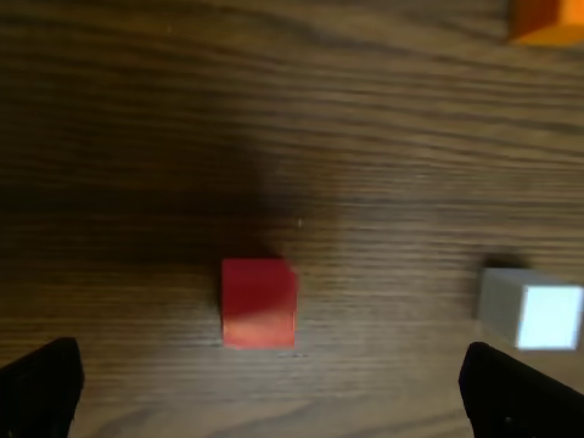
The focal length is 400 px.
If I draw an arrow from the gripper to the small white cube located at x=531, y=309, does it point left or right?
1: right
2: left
1
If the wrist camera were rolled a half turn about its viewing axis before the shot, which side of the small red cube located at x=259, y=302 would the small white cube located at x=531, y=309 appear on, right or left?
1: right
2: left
2
